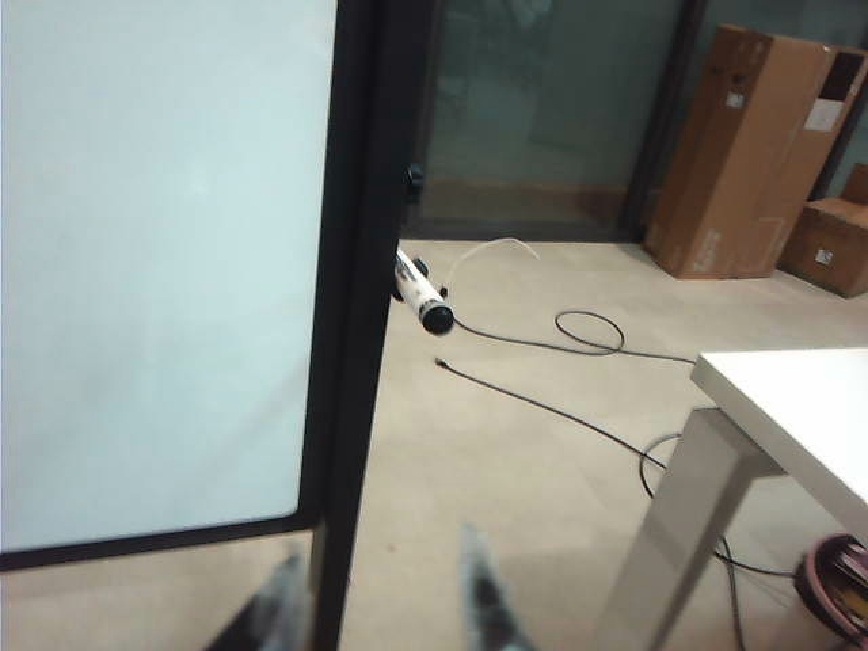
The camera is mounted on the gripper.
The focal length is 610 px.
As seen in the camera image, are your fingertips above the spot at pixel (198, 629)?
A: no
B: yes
B
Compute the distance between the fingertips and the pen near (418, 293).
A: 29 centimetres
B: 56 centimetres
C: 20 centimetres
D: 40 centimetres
C
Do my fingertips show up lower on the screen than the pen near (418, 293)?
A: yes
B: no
A
